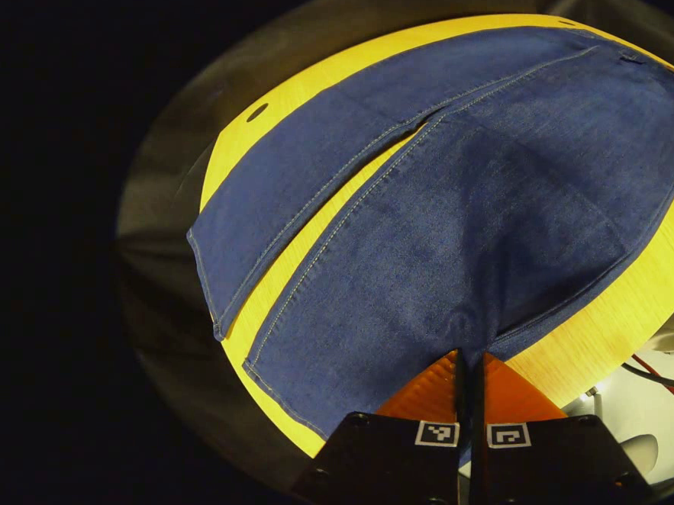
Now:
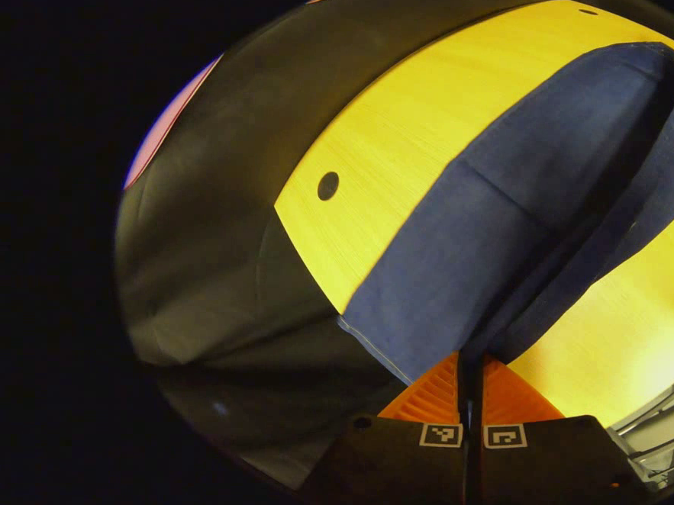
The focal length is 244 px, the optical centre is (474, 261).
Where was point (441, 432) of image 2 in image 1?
on the gripper
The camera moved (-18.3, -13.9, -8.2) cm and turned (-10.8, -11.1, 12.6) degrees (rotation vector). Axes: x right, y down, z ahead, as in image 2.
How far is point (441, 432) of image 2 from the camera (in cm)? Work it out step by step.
Same point in image 1: it moves with the camera, so can't triangulate
Depth ~ 6.4 cm
